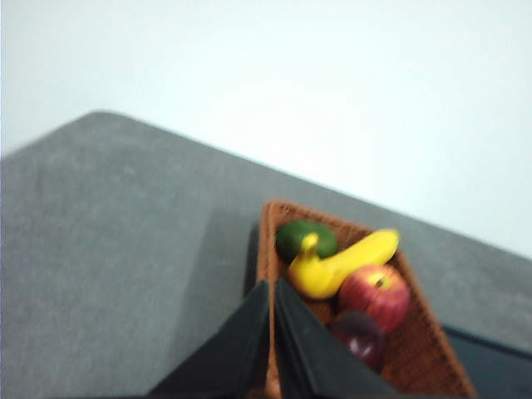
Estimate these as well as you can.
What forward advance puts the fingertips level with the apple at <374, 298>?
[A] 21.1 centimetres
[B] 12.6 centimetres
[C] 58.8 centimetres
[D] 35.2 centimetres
A
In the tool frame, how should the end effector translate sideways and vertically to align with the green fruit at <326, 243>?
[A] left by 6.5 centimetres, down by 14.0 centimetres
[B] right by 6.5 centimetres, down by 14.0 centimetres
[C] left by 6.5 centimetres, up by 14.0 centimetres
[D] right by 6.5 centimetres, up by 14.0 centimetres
B
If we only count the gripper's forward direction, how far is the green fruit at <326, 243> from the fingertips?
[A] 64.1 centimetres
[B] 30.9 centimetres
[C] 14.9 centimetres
B
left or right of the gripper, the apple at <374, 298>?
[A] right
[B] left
A
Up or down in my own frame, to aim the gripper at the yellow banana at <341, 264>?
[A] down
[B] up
A
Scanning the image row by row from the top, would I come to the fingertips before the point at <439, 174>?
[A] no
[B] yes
A
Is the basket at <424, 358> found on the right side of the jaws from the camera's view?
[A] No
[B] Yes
B
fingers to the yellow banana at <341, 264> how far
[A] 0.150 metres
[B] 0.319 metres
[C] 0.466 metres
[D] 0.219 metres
B
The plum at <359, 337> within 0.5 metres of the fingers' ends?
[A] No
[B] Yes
B
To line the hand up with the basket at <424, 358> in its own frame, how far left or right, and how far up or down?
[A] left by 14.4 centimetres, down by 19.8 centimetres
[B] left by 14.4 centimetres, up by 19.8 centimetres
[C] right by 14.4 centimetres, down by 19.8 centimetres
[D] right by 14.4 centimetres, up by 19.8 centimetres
C
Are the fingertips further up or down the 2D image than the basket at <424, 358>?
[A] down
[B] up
B
